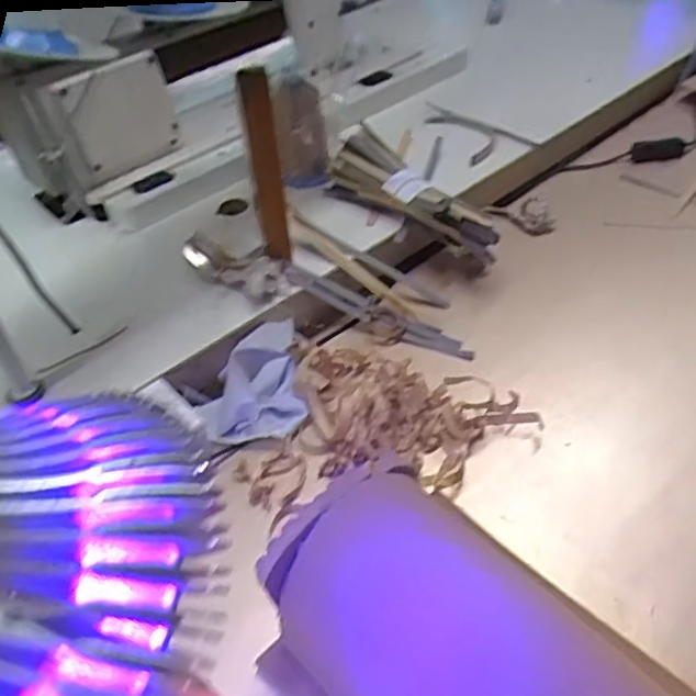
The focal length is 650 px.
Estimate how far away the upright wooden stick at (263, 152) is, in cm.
56.1
